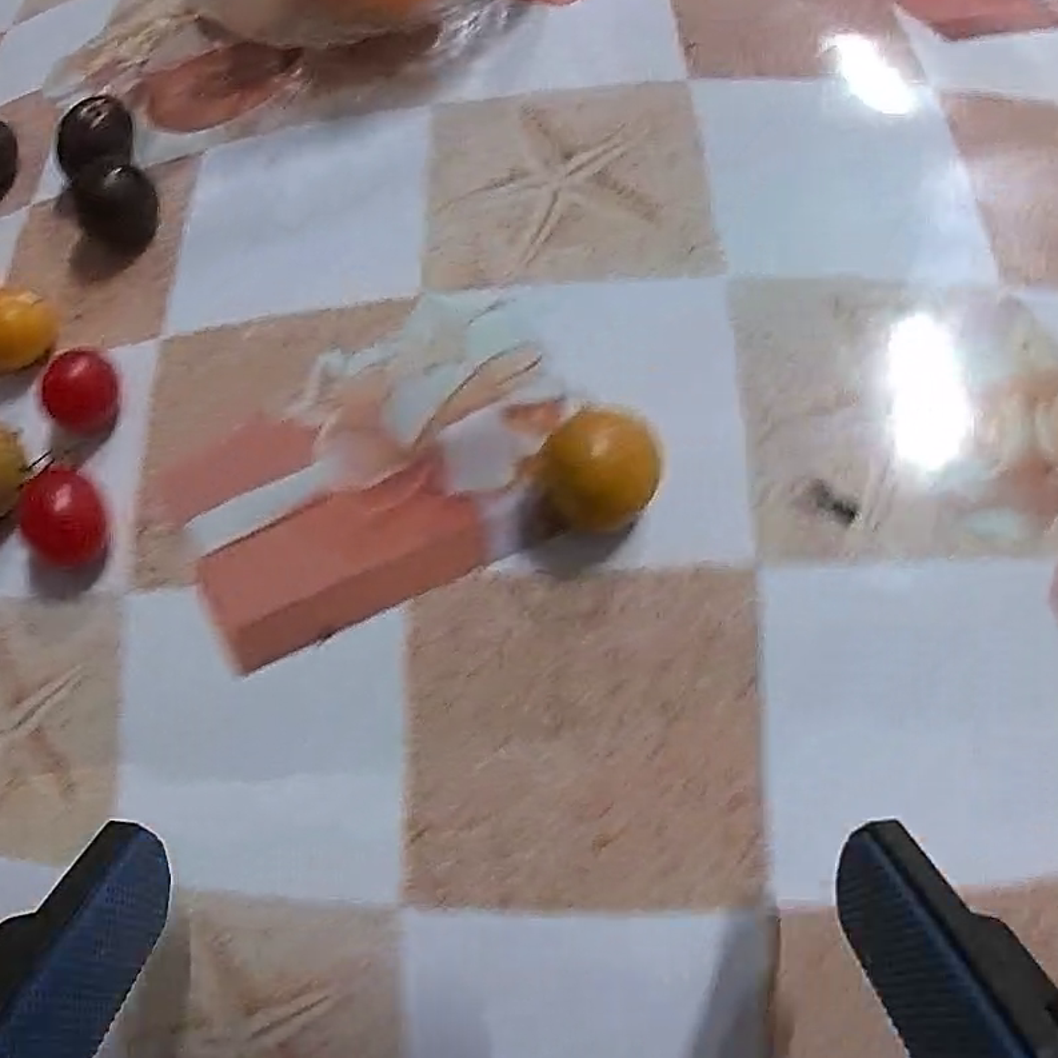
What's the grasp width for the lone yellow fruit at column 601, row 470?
2.4cm
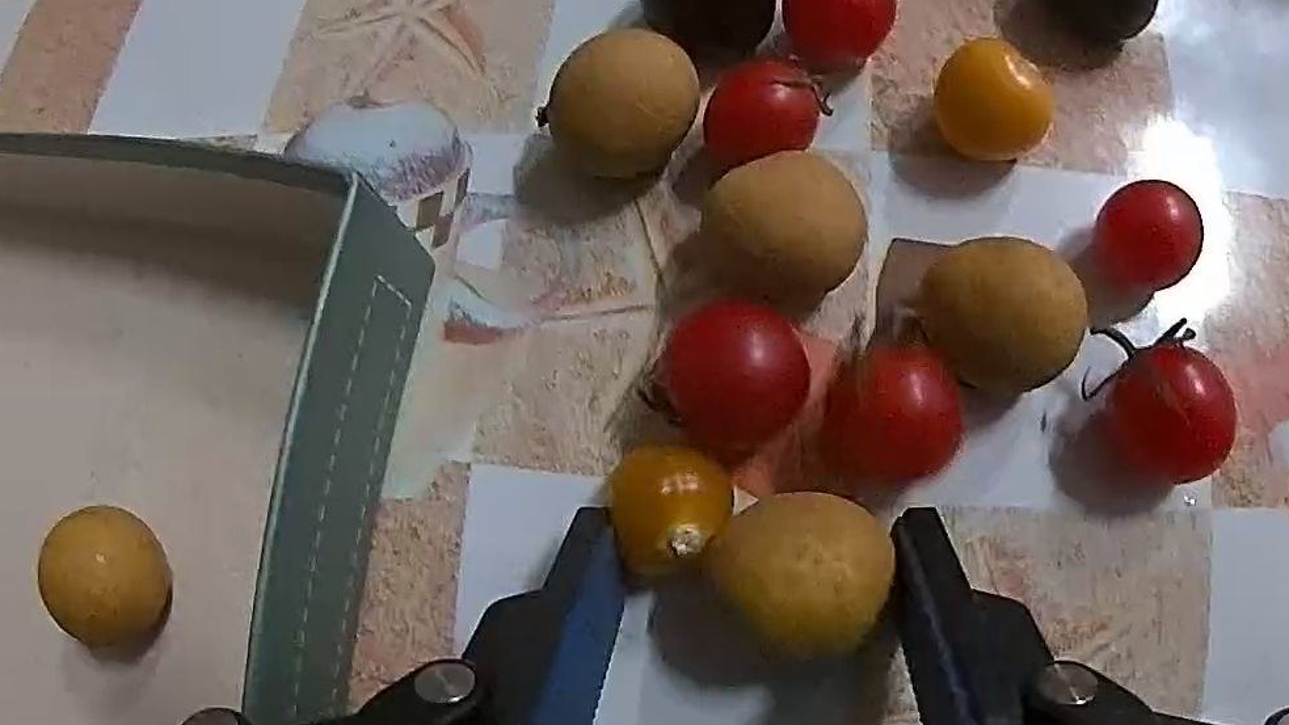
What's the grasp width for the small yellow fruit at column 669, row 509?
1.9cm
